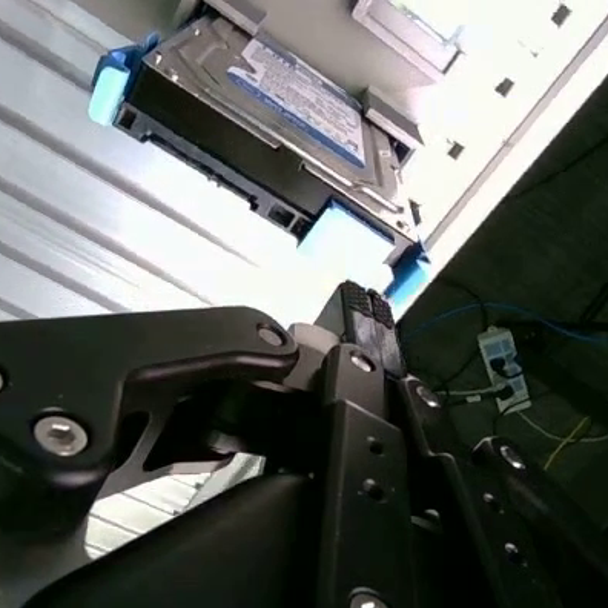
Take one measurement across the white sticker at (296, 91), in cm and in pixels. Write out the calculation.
Actual span ≈ 5.8 cm
Edge pixels: (242, 54), (363, 139)
Apparent span = √((363 − 242)² + (139 − 54)²) = 148 px
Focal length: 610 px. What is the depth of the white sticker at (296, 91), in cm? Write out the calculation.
Distance from the camera = focal length × actual span / apparent span = 610 × 5.8 / 148 = 23.9 cm
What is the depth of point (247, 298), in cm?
39.1
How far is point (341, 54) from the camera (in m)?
0.301
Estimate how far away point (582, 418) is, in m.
1.477
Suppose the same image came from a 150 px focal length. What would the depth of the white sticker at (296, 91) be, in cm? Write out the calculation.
Distance from the camera = focal length × actual span / apparent span = 150 × 5.8 / 148 = 5.9 cm
